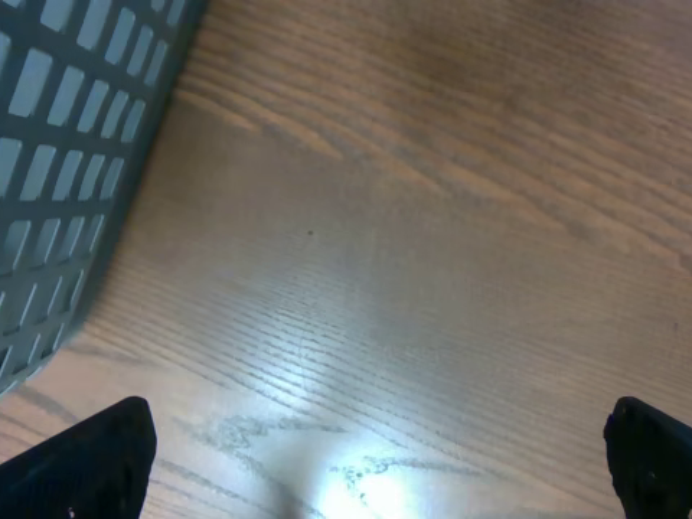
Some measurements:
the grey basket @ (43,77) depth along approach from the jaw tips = 5 inches.
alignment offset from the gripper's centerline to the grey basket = Left: 5 inches; up: 2 inches.
